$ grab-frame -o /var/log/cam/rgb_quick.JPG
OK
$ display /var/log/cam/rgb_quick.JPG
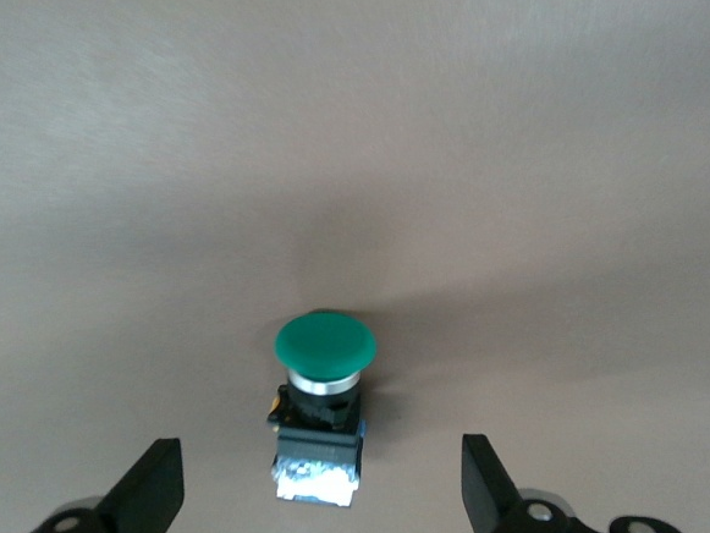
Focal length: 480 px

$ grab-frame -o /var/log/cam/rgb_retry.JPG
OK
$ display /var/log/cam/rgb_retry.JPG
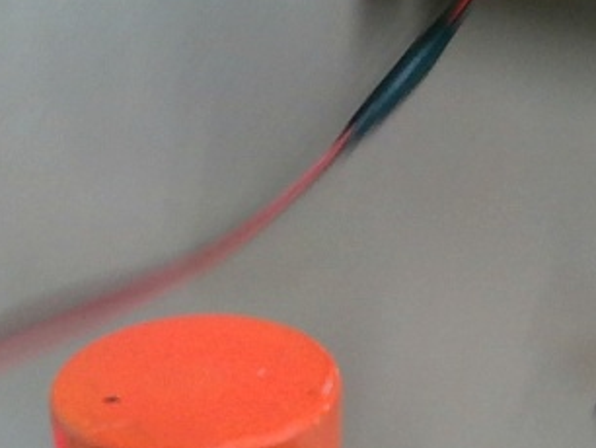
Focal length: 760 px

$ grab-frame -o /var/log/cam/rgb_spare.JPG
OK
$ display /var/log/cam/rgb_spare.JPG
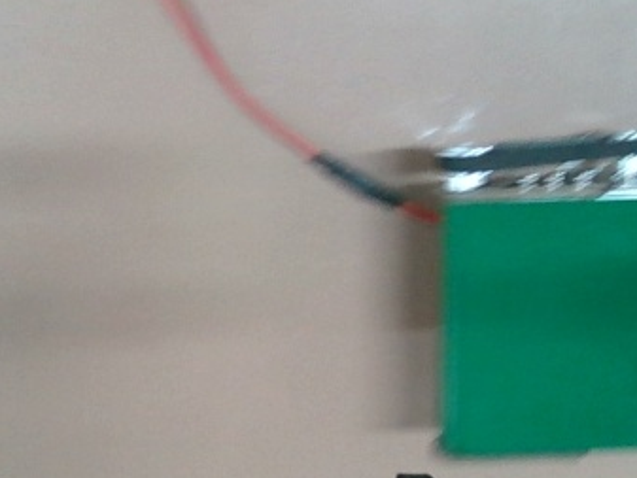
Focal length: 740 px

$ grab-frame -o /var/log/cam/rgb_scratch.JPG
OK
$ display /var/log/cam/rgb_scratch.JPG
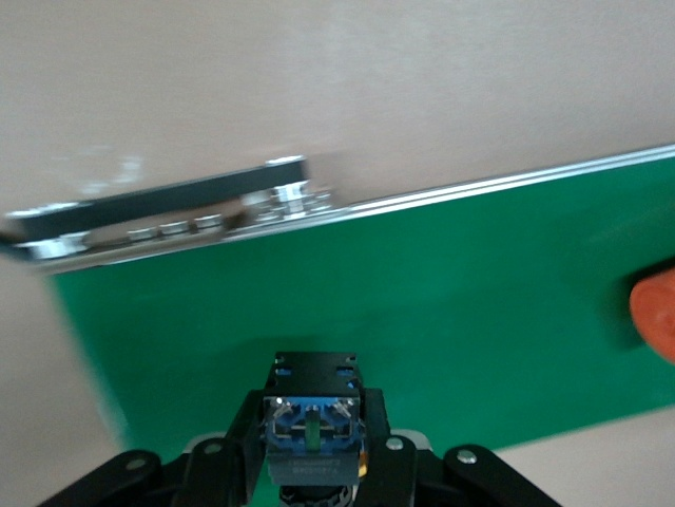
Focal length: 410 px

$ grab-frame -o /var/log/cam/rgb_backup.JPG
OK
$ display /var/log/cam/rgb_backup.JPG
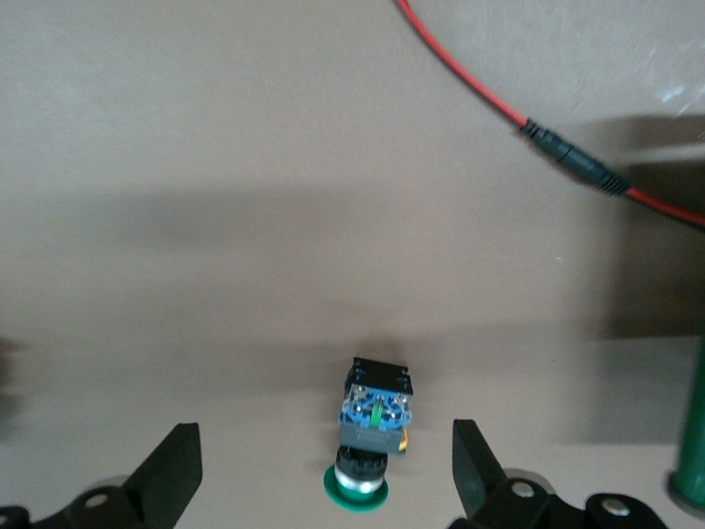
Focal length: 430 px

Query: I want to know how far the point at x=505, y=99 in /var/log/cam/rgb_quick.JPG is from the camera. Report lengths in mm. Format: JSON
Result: {"estimate_mm": 163}
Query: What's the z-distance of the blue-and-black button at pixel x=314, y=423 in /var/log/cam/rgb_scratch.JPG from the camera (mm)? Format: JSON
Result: {"estimate_mm": 135}
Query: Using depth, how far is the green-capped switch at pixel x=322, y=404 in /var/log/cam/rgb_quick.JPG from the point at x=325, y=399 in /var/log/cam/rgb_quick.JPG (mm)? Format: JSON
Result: {"estimate_mm": 3}
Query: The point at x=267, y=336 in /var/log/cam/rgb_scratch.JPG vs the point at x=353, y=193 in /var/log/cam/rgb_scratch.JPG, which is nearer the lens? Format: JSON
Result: {"estimate": "point at x=267, y=336 in /var/log/cam/rgb_scratch.JPG"}
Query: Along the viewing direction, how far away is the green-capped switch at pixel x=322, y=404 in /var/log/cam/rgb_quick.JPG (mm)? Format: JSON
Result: {"estimate_mm": 179}
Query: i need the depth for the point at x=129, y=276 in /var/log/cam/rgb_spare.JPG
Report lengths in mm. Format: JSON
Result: {"estimate_mm": 455}
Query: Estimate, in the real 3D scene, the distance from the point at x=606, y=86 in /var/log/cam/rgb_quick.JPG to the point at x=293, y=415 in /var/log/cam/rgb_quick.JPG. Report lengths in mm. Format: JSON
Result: {"estimate_mm": 167}
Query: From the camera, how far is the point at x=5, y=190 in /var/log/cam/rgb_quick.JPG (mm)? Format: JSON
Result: {"estimate_mm": 185}
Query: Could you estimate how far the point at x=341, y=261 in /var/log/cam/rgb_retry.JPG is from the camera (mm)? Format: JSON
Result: {"estimate_mm": 275}
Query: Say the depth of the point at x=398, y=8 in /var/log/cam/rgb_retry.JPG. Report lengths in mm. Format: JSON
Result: {"estimate_mm": 271}
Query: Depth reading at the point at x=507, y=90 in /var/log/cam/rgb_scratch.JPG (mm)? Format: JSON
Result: {"estimate_mm": 240}
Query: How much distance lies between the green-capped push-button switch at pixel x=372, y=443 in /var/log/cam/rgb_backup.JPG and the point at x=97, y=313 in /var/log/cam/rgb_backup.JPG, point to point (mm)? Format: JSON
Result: {"estimate_mm": 169}
